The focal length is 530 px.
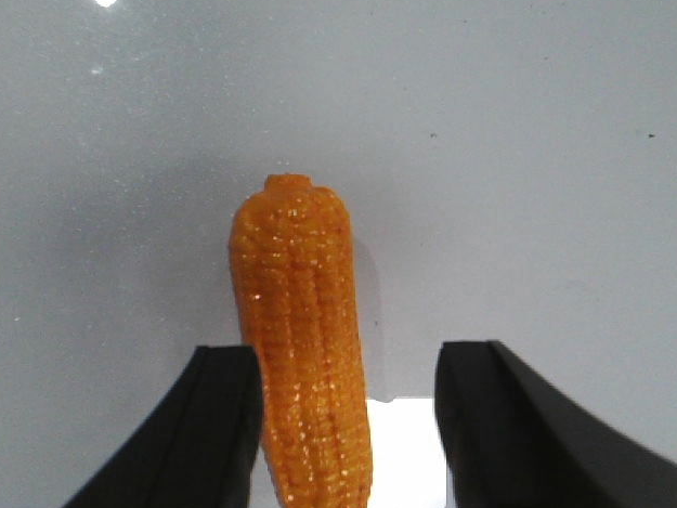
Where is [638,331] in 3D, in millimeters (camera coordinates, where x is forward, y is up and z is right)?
(235, -34, 130)

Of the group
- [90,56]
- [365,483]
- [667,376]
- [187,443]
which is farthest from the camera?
[667,376]

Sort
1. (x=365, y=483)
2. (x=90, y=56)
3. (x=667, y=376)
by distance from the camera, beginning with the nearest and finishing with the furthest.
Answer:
(x=365, y=483)
(x=90, y=56)
(x=667, y=376)

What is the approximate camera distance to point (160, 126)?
0.216 m

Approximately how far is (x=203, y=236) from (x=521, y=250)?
0.134 meters

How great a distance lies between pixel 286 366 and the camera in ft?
0.591

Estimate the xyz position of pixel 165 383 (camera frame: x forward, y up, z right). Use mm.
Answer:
(215, -52, -69)

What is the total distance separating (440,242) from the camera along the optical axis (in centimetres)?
22.7

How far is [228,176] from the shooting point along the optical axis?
218 millimetres

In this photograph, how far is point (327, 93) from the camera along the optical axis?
0.223 metres

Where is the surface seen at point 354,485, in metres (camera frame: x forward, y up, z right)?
(0.189, -0.081, 0.006)

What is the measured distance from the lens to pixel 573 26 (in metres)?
0.233

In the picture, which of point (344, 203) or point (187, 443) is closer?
point (187, 443)

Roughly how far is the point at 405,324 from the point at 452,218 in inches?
1.94

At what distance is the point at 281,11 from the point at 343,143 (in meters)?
0.061

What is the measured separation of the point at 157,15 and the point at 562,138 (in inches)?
7.00

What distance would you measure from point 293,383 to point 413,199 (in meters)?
0.093

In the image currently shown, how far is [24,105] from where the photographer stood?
8.32 inches

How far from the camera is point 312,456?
184 mm

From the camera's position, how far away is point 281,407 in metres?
0.182

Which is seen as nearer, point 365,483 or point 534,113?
point 365,483

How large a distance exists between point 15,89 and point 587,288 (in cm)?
24.9
